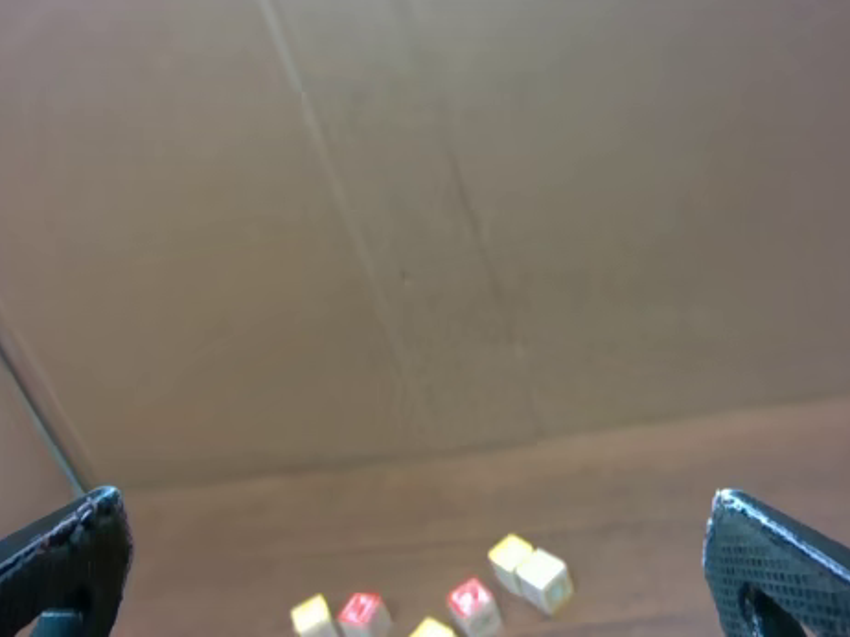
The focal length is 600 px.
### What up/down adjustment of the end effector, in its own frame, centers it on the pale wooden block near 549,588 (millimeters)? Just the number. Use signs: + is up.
-327

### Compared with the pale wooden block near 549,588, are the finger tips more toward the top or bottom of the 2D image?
top

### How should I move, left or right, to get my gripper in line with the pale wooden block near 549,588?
right

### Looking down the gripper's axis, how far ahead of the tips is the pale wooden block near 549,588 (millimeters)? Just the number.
261

